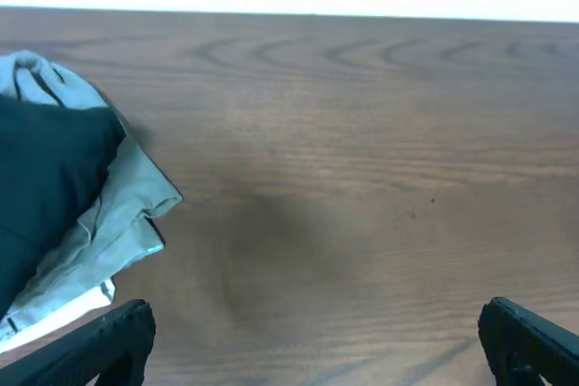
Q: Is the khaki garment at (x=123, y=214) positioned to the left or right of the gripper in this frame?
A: Left
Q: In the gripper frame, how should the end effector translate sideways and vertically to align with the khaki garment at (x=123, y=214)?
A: Left by 19.3 cm and down by 9.8 cm
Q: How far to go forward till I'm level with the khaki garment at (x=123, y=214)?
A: 22.8 cm
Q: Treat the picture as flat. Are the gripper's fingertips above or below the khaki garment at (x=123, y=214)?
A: Below
